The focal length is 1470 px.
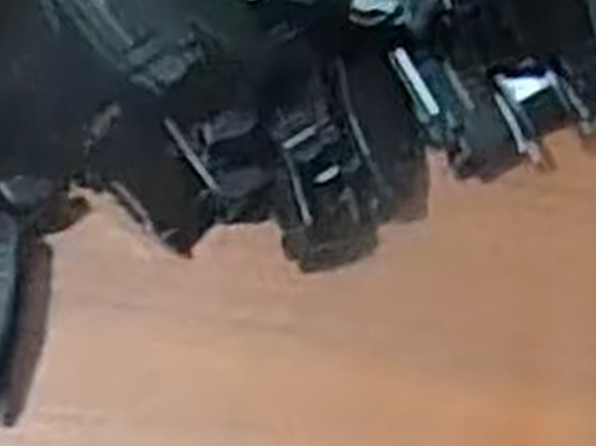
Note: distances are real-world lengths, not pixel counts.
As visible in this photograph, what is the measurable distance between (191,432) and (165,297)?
0.035m

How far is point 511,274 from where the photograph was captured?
1.212 ft

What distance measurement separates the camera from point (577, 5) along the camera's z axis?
1.255 feet

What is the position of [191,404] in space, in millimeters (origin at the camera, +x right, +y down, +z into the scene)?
(-26, 43, 349)

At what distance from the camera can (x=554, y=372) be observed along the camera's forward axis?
35.9 centimetres

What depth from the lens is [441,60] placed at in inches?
14.45

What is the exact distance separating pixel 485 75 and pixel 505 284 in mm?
52

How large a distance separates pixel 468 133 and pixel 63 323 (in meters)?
0.111

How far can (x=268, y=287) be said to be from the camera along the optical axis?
362 millimetres

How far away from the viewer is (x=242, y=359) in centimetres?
35.3

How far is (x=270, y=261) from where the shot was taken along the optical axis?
365 millimetres

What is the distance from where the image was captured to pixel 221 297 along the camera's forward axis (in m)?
0.361

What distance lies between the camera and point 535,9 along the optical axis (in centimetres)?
37.6

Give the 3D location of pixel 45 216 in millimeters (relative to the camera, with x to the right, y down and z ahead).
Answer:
(-63, -2, 364)

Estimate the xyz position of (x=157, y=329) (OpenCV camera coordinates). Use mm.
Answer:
(-34, 26, 357)
